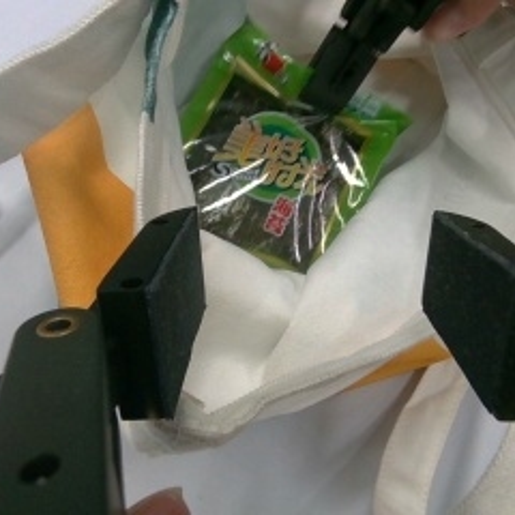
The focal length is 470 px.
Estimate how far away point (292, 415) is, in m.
0.221
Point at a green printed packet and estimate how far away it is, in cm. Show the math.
Pixel: (284, 159)
Opposite edges: (188, 103), (360, 205)
Size in pixels = √((360 − 188)² + (205 − 103)²) = 200 px
True size ≈ 10.7 cm
Distance = focal length × true size ÷ size in pixels = 470 × 10.7 ÷ 200 = 25.1 cm
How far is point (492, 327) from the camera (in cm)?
8.5
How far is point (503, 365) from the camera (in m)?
0.081
